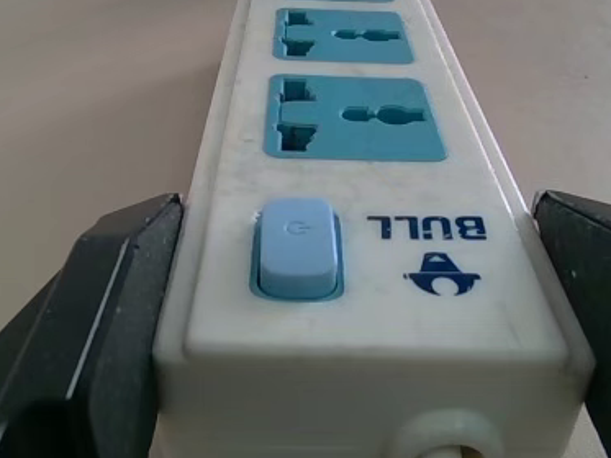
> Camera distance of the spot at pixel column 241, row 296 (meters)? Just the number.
0.089
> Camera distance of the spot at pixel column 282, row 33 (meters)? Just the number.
0.166
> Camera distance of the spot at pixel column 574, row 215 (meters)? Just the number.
0.093
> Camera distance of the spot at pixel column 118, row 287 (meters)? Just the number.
0.074
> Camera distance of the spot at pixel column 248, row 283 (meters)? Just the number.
0.091
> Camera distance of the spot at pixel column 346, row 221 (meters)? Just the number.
0.103
